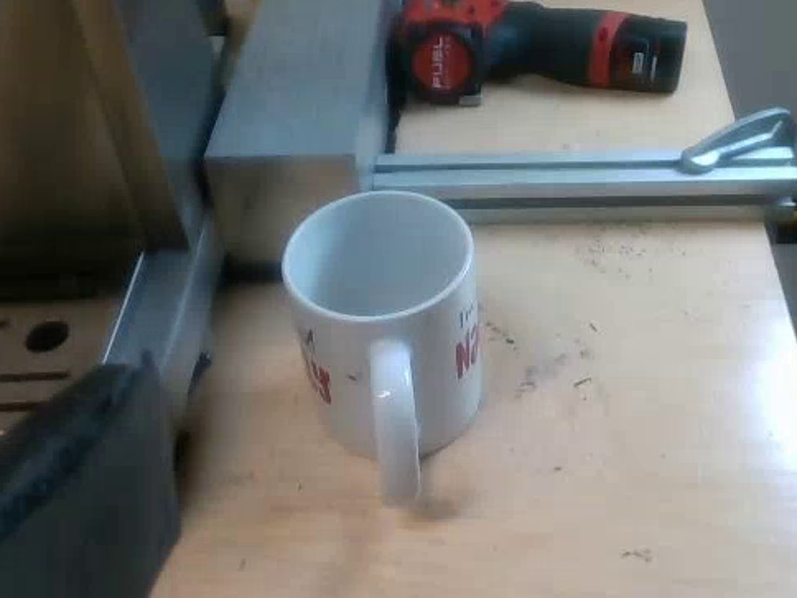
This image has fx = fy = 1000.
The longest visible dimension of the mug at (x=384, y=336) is 0.124 metres.
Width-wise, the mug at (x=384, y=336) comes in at 0.079 metres.
